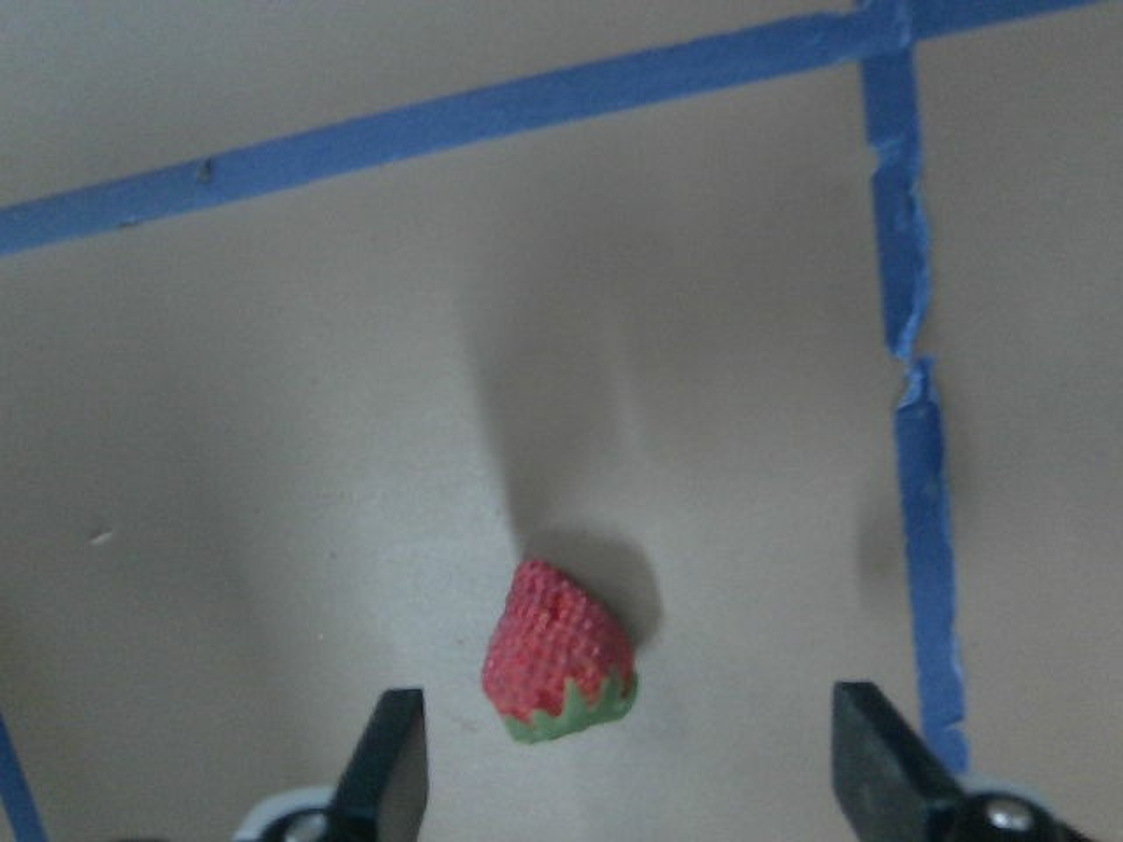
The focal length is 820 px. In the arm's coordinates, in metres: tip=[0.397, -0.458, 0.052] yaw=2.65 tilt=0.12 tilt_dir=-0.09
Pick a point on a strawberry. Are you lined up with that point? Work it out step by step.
Strawberry: at (558, 667)
Going straight down, the gripper lands at: (634, 614)
Error right in the picture: about -0.017 m
Error up in the picture: about -0.006 m
Picture right, in the arm's axes = (cos(yaw), sin(yaw)) = (cos(2.65), sin(2.65)) = (-0.882, 0.472)
Picture up, in the arm's axes = (-sin(yaw), cos(yaw)) = (-0.472, -0.882)
Move = error right * picture right + error up * picture up = -0.017 * (-0.882, 0.472) + (-0.006) * (-0.472, -0.882) = (0.018, -0.003) m
Target = tip + move = (0.397, -0.458) + (0.018, -0.003) = (0.415, -0.461) m
Length of the move = sqrt(0.018^2 + (-0.003)^2) = 0.018 m
Lined up (within 0.02 m)? 0.018 < 0.02, so yes
